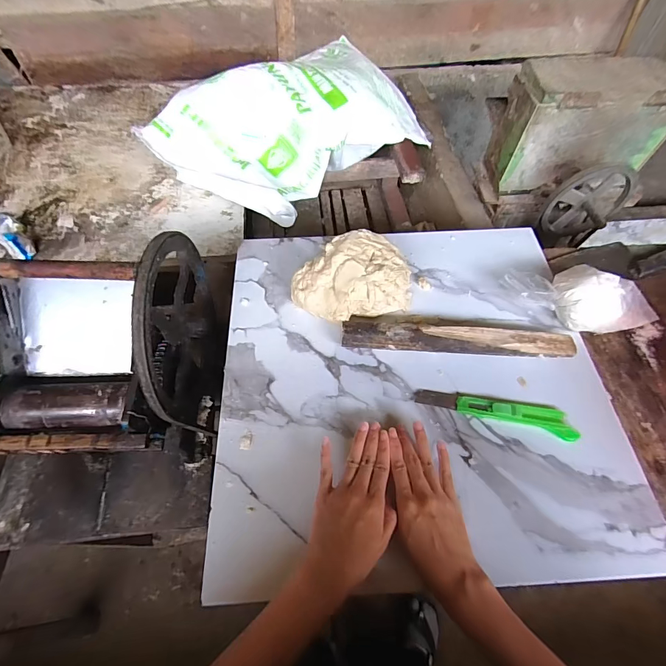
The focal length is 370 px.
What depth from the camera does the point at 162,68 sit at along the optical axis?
1236 mm

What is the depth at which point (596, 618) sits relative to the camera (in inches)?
42.58

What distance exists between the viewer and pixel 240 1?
1.153 metres

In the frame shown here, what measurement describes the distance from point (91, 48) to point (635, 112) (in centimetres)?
151.6

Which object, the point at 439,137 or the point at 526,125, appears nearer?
the point at 526,125

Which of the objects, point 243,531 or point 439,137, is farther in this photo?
point 439,137

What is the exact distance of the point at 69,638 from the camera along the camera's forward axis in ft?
3.269

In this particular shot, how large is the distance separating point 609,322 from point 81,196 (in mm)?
1179

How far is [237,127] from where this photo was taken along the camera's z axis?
0.913m

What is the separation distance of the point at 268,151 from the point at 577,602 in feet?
5.056

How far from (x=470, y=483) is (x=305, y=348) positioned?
0.863 feet

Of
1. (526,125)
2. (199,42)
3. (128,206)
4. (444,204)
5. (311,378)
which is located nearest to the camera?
(311,378)

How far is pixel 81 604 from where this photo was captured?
1.026 m

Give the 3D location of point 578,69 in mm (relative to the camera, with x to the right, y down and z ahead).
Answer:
(522, -560, 791)

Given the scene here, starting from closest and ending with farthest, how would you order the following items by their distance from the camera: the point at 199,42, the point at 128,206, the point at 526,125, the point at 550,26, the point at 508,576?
1. the point at 508,576
2. the point at 526,125
3. the point at 128,206
4. the point at 199,42
5. the point at 550,26

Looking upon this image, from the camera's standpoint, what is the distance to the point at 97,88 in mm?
1212

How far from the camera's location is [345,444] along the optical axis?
0.452m

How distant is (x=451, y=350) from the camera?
0.490 meters

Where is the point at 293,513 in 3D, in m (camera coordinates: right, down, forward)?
(-0.044, 0.198, 0.409)

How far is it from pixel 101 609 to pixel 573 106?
1686mm

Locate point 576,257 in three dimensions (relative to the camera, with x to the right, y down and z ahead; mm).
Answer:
(391, -122, 599)

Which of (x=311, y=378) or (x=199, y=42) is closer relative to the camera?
(x=311, y=378)

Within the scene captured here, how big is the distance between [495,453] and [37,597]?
1.275 meters
